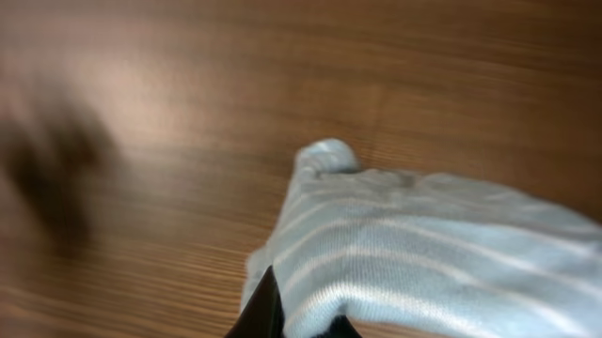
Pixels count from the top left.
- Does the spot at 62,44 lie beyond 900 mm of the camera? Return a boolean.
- false
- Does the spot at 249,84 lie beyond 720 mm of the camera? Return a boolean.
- false
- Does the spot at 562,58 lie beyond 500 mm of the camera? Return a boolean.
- false
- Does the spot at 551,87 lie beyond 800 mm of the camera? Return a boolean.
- false
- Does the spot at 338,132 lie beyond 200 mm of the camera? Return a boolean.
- true
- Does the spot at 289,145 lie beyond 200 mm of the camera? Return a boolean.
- true
